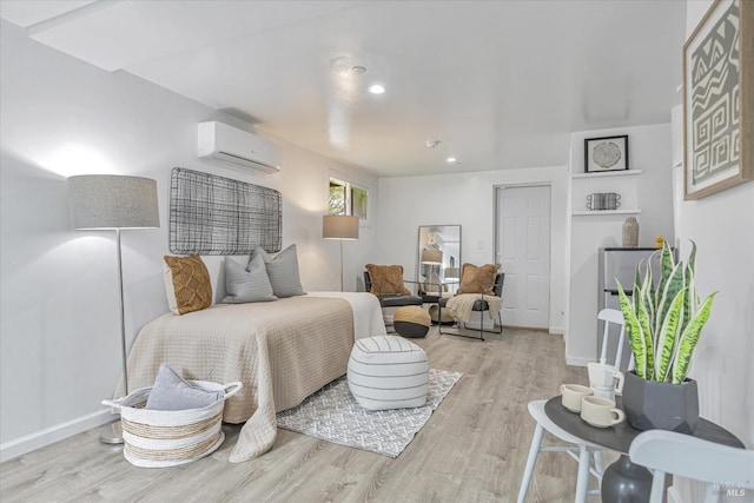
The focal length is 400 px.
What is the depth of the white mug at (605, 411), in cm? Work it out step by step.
Edge pixels: (580, 414), (624, 414)
True span ≈ 12.6 cm
Span in the image = 624 - 580 = 44 px
Distance from the camera = focal length * true span / span in the image = 400 * 12.6 / 44 = 114.5 cm
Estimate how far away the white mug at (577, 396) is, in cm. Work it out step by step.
Edge pixels: (560, 393), (593, 393)
True span ≈ 10.1 cm
Span in the image = 593 - 560 = 33 px
Distance from the camera = focal length * true span / span in the image = 400 * 10.1 / 33 = 122.4 cm
